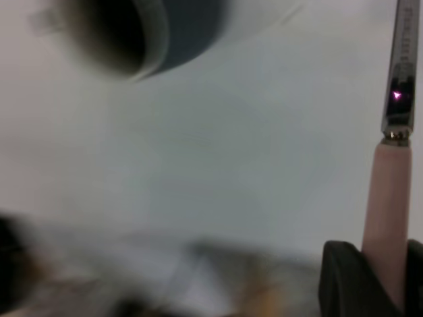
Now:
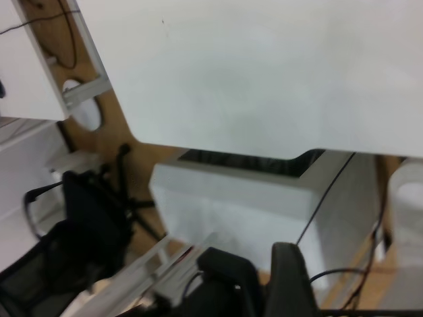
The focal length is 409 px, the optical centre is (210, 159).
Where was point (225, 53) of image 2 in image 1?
[32, 113]
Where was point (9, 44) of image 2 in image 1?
out of view
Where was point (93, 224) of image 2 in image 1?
out of view
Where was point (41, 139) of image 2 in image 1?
out of view
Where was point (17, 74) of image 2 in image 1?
out of view
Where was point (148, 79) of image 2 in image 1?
out of view
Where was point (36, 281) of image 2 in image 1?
out of view
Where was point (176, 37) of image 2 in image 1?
out of view
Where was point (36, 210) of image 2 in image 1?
out of view
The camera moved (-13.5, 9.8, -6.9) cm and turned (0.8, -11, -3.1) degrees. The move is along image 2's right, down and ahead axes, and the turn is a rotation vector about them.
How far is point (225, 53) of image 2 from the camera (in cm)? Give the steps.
Match in image 1: (32, 113)
Lens distortion: small
Without the rotation = (32, 113) rotated by (-0.8, 11, 3.1) degrees = (122, 114)
Shift in x = 122 − 225 = -103 px
Pixels from centre = 122 − 210 = -88 px
Depth = (focal length × move right − pixels from centre × move ahead) / shift = (409 × (-13.5) − (-88) × (-6.9)) / (-103) = (-5521.5 − 607.2) / (-103) = -6128.7 / (-103) = 59.5 cm
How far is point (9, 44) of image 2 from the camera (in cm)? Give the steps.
Match in image 1: out of view, so can't triangulate
Depth by eye ≈ 126.0 cm
